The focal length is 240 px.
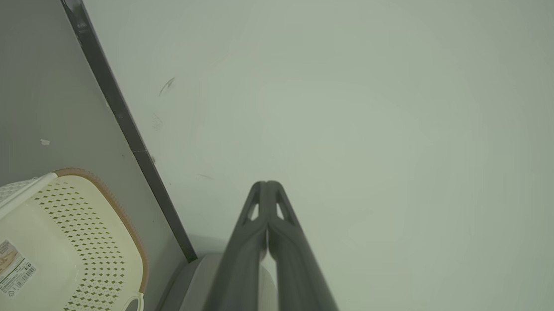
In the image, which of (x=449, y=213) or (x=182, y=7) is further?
(x=449, y=213)

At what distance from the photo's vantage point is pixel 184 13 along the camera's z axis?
442mm

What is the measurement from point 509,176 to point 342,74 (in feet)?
1.306

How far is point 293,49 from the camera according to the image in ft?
1.469

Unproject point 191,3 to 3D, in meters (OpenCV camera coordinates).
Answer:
(-0.158, -0.280, 0.433)

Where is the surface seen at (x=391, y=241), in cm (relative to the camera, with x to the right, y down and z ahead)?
(28.7, 21.8, 61.5)

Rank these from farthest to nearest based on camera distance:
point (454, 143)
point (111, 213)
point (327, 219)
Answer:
1. point (327, 219)
2. point (454, 143)
3. point (111, 213)

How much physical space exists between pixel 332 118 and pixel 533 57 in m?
0.330

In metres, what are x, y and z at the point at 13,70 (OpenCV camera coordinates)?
(-0.436, -0.142, 0.363)

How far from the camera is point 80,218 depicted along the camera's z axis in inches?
15.58

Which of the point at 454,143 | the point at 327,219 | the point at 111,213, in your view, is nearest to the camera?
the point at 111,213

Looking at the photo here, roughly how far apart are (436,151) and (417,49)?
0.665ft

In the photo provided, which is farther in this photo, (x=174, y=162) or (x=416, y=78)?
(x=174, y=162)

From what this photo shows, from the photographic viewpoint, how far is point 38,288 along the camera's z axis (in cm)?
37.9

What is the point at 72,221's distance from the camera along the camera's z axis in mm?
398

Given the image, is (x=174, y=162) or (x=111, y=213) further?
(x=174, y=162)

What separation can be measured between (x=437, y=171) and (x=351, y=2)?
36.8 centimetres

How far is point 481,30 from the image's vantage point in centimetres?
36.7

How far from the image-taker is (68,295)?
1.317 ft

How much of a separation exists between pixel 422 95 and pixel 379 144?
4.61 inches

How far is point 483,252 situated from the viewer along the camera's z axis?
0.583m

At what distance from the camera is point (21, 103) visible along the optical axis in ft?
1.214

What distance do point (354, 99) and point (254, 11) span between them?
244mm
